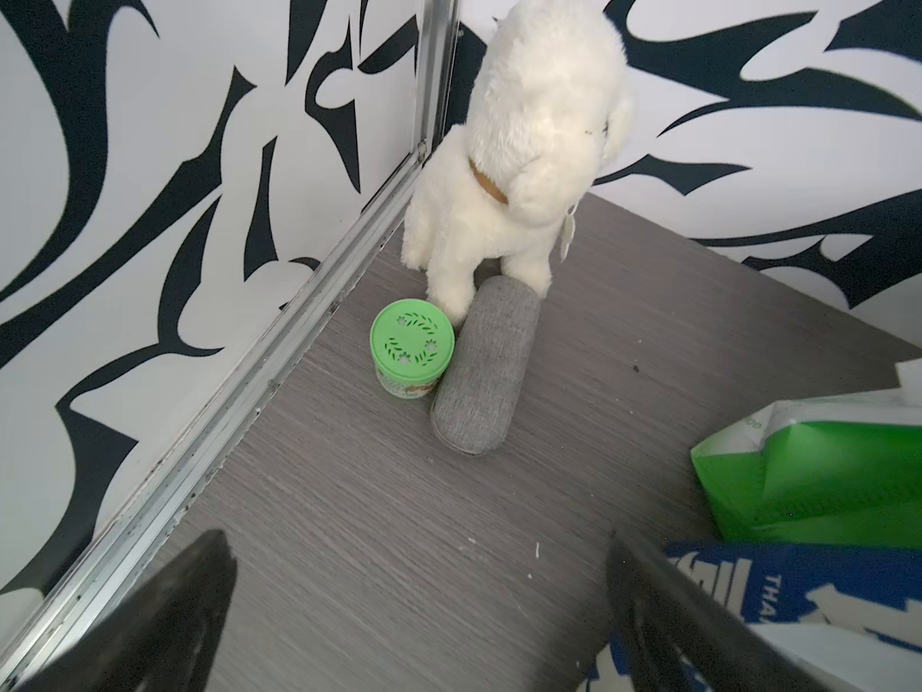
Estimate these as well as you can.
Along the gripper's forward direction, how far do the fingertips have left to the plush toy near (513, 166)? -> Close to 201 millimetres.
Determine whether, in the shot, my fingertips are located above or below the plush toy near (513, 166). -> The fingertips appear below the plush toy near (513, 166) in the shot.
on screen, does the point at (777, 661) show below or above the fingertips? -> The point at (777, 661) appears below the fingertips in the picture.
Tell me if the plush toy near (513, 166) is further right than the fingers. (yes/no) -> Yes
